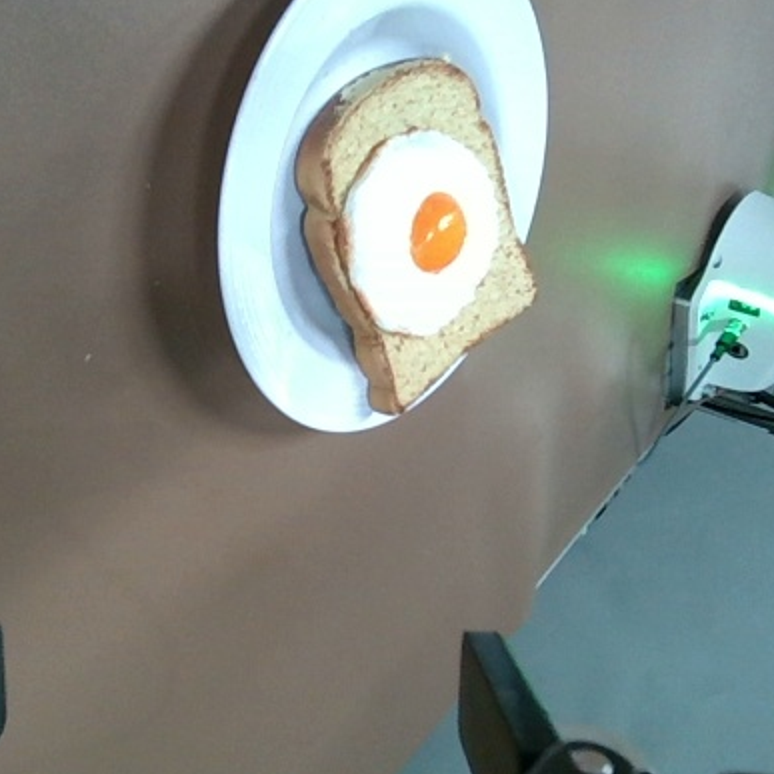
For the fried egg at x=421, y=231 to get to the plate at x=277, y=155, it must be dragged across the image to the left.
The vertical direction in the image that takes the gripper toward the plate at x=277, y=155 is up.
